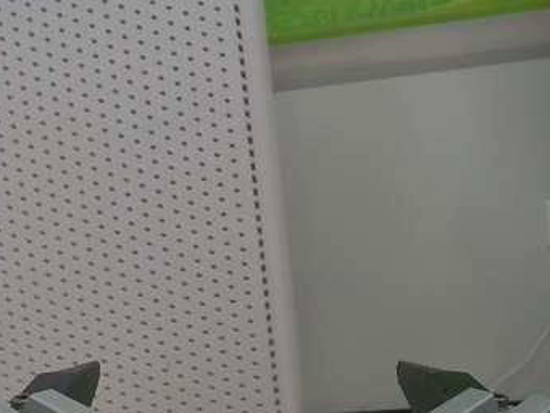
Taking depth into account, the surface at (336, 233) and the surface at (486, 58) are 0.41 m apart.
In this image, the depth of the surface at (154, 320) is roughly 0.70 m.
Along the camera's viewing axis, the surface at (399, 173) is 1.21 m out.
